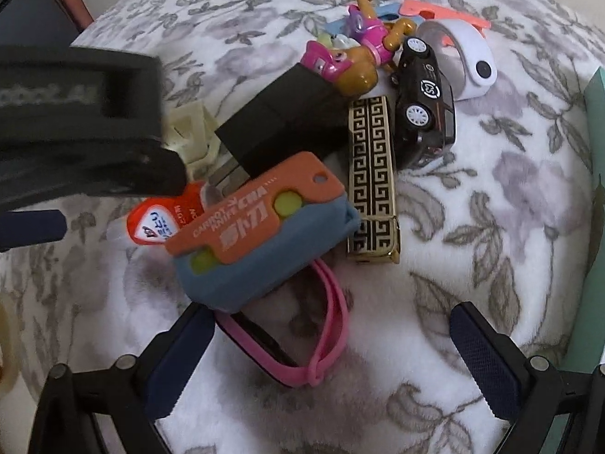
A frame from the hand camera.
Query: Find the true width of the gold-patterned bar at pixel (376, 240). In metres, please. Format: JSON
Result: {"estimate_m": 0.019}
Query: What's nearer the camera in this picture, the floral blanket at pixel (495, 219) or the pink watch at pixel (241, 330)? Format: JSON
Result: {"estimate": "pink watch"}
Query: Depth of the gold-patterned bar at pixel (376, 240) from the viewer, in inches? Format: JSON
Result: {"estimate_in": 4.3}
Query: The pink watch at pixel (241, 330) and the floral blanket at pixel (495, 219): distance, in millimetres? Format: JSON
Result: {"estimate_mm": 123}
